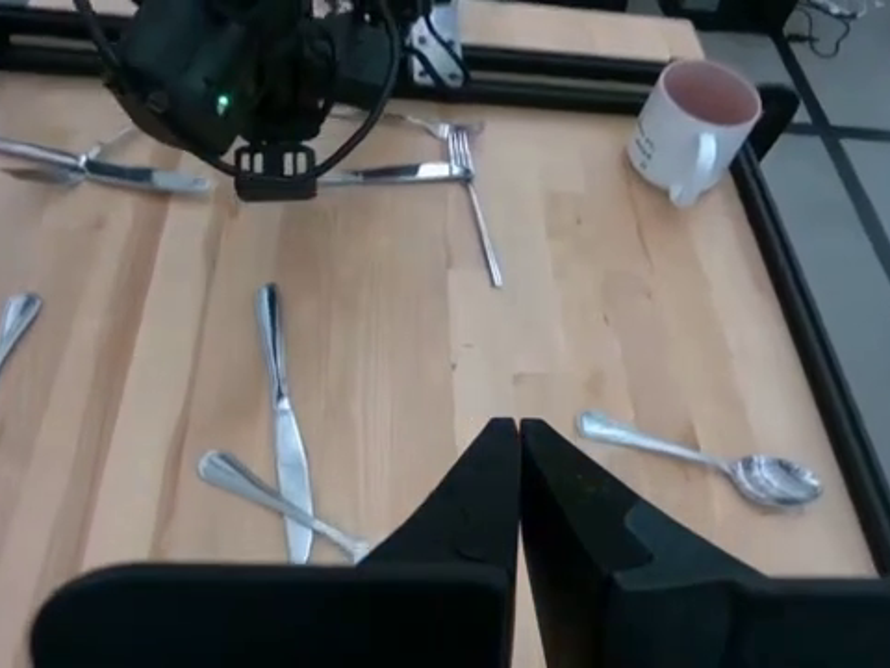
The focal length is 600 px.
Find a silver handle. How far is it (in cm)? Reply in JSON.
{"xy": [599, 427], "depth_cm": 45.0}
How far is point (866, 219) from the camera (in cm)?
189.2
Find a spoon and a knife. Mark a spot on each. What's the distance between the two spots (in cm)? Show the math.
Spoon: at (774, 481), depth ≈ 43.0 cm
Knife: at (286, 435), depth ≈ 41.8 cm
Offset across the image ≈ 35.0 cm
Depth offset = 43.0 − 41.8 = 1.2 cm
Distance = √(offset across the image² + depth offset²) = √(35.0² + 1.2²) = 35.0 cm
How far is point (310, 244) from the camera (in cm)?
50.3
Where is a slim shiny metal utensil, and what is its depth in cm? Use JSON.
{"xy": [225, 472], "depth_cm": 39.9}
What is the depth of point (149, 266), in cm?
47.3
